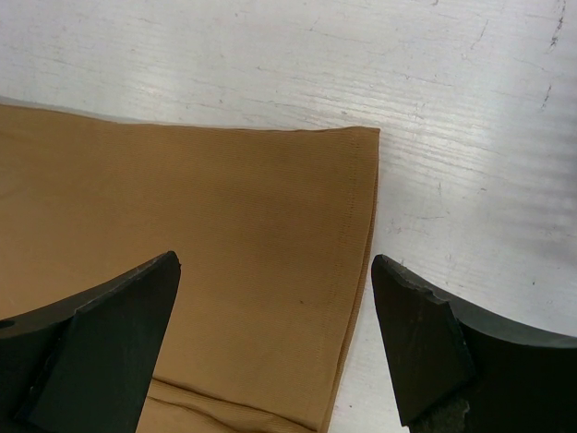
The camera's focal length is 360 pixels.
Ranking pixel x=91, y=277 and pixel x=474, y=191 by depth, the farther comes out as pixel x=91, y=277.
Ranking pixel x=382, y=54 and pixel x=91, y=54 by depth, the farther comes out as pixel x=91, y=54.
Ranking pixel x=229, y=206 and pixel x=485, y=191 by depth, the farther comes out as pixel x=229, y=206.
